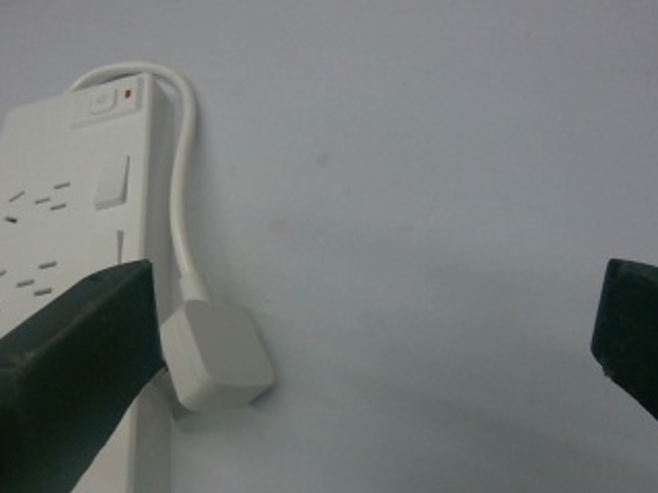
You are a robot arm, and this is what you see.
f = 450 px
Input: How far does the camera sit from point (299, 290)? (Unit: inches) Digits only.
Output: 7.5
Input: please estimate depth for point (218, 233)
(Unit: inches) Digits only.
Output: 8.4
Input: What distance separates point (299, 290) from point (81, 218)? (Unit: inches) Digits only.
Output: 4.1
